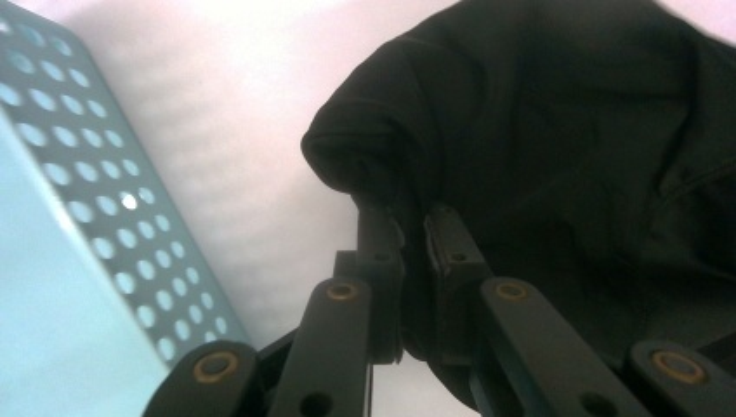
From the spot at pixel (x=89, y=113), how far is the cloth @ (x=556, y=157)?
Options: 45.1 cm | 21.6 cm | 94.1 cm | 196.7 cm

21.6 cm

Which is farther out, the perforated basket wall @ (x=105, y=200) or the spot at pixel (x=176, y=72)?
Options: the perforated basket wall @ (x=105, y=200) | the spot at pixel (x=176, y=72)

the spot at pixel (x=176, y=72)

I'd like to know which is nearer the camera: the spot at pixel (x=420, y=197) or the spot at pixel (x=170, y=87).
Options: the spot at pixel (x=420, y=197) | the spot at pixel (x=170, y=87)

the spot at pixel (x=420, y=197)

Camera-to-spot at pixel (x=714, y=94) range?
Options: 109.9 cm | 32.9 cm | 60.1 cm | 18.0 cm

18.0 cm

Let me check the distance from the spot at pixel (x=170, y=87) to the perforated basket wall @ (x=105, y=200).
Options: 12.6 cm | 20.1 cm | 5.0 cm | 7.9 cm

7.9 cm

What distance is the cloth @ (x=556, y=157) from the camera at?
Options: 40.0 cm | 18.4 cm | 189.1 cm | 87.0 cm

18.4 cm

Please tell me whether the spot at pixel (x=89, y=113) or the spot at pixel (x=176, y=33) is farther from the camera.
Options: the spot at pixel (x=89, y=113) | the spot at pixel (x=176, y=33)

the spot at pixel (x=176, y=33)

